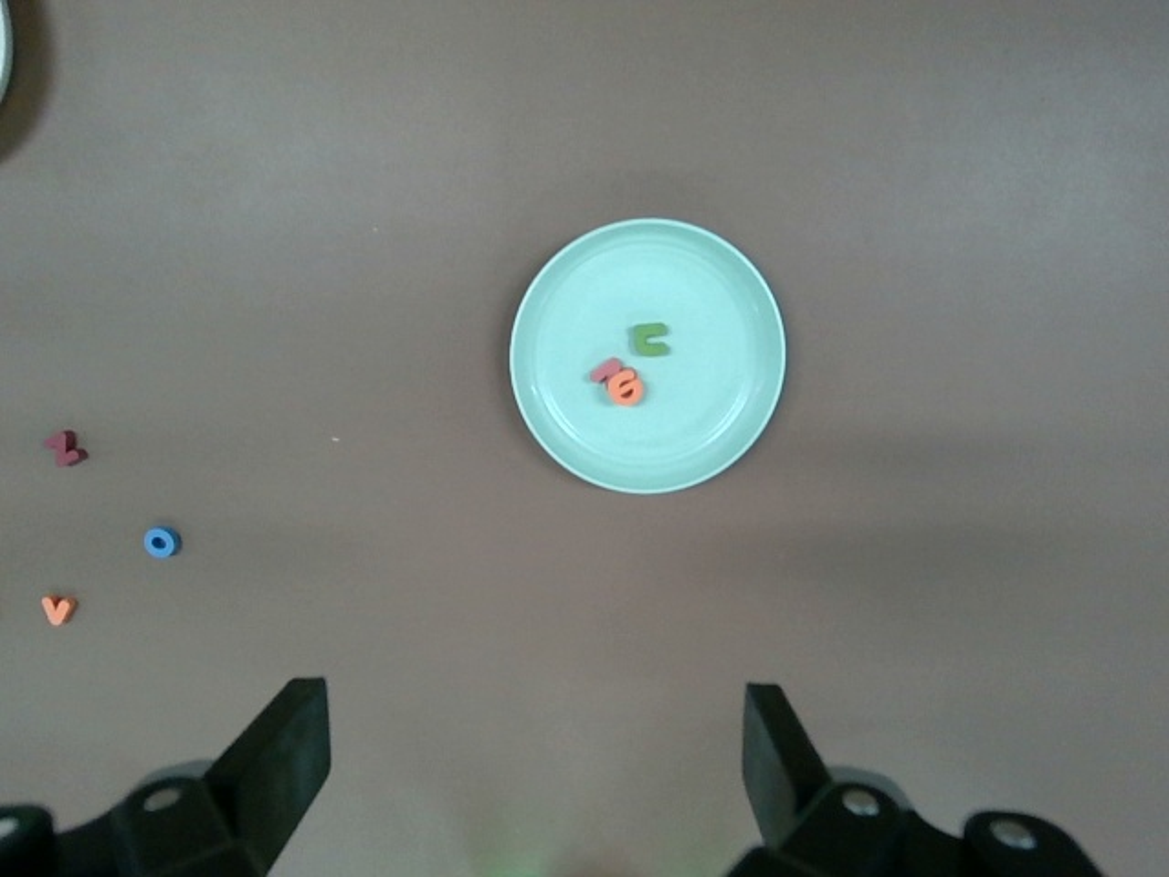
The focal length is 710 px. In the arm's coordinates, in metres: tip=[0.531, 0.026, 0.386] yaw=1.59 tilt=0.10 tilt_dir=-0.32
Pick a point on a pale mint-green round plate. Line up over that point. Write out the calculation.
Pale mint-green round plate: pixel (634, 273)
Where the gripper would land: (585, 416)
Gap right in the image ≈ 0.038 m
Gap up in the image ≈ 0.105 m
Image right, in the arm's axes = (cos(yaw), sin(yaw)) = (cos(1.59), sin(1.59)) = (-0.019, 1.000)
Image up, in the arm's axes = (-sin(yaw), cos(yaw)) = (-1.000, -0.019)
Move = gap right × image right + gap up × image up = 0.038 × (-0.019, 1.000) + 0.105 × (-1.000, -0.019) = (-0.106, 0.036) m
Target = tip + move = (0.531, 0.026) + (-0.106, 0.036) = (0.425, 0.062) m
Length of the move = √((-0.106)² + 0.036²) = 0.112 m
Lined up before moving (within 0.02 m)? 0.112 ≥ 0.02, so no
